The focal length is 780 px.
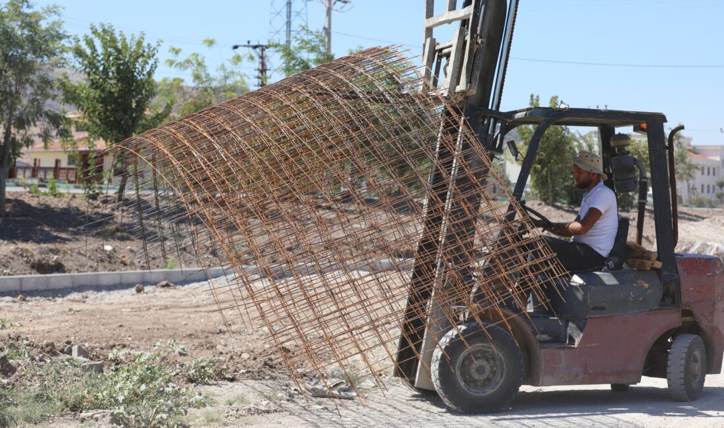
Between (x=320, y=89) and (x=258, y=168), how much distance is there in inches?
42.1

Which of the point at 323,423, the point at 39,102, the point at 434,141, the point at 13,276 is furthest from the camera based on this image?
the point at 39,102

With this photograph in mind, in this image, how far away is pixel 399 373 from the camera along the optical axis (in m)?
6.98

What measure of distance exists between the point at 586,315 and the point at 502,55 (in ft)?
7.98

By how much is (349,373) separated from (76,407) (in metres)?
2.74

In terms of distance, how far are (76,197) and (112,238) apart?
6986mm

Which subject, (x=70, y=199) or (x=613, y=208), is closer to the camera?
(x=613, y=208)

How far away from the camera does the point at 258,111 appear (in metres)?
6.58

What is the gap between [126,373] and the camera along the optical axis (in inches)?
255

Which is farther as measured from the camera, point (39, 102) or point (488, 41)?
point (39, 102)

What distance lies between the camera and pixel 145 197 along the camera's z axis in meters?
9.61

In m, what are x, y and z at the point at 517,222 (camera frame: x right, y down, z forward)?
(1.25, 0.07, 6.23)

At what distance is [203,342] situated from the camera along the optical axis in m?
8.88

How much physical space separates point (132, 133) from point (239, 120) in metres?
17.0

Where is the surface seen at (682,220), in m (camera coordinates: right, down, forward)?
(13.31, 0.26, 32.28)

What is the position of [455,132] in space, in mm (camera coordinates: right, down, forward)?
(825, -720, 6883)

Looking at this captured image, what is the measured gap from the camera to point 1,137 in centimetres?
2117

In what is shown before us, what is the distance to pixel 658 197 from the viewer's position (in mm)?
7430

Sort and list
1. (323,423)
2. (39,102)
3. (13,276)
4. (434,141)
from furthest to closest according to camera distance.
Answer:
1. (39,102)
2. (13,276)
3. (434,141)
4. (323,423)

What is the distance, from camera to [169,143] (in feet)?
21.0

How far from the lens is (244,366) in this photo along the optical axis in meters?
7.86

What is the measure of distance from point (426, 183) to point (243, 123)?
5.31 feet

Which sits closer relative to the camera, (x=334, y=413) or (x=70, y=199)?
(x=334, y=413)
